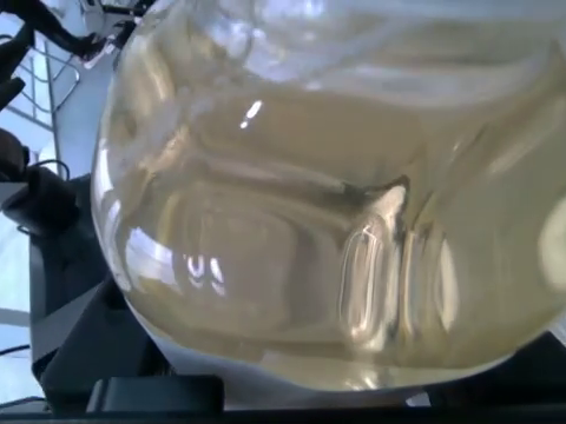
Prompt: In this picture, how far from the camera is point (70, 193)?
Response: 525 mm.

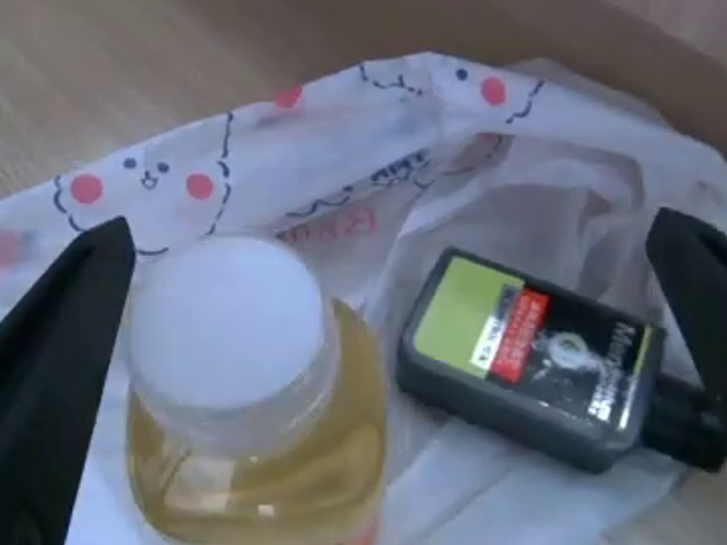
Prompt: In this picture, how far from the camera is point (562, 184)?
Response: 329 mm.

